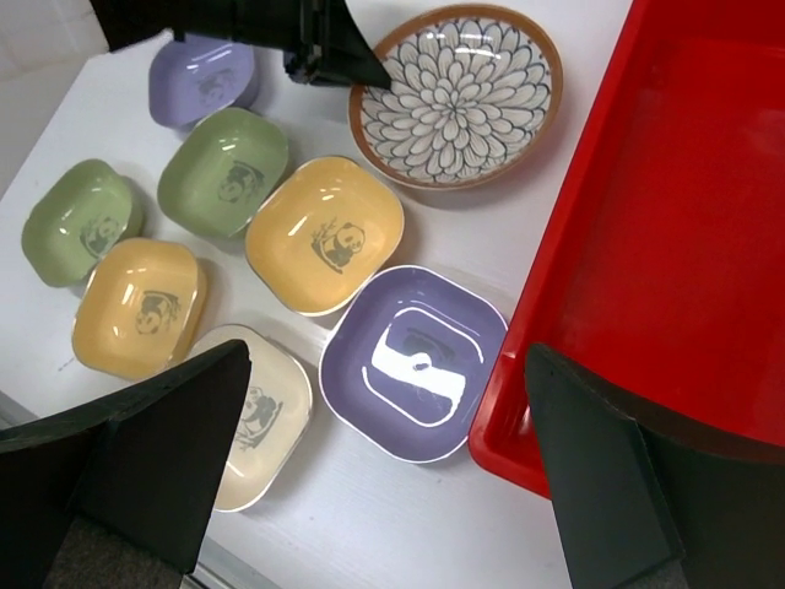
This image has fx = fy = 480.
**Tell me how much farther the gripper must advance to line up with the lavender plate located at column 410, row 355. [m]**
~0.149 m

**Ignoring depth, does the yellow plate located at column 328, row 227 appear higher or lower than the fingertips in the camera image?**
higher

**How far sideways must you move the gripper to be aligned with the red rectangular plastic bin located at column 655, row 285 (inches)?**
right by 8.1 in

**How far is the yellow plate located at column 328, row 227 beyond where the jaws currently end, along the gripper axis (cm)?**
~28.0 cm

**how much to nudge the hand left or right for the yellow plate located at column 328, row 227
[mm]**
left by 72 mm

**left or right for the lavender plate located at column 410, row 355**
right

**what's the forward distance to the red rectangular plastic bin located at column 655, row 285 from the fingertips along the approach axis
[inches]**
~6.7 in

